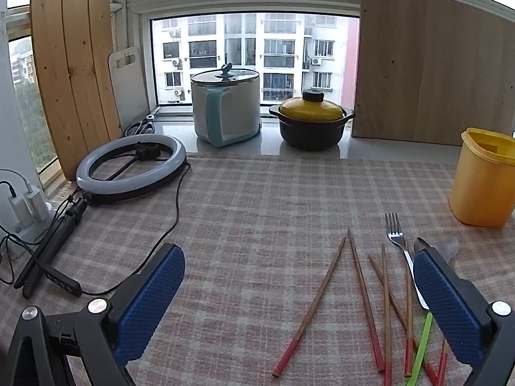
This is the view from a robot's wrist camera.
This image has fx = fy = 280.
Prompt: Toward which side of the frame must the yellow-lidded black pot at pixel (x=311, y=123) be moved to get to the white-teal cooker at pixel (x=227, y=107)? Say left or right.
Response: left

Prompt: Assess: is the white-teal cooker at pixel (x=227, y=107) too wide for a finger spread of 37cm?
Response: no

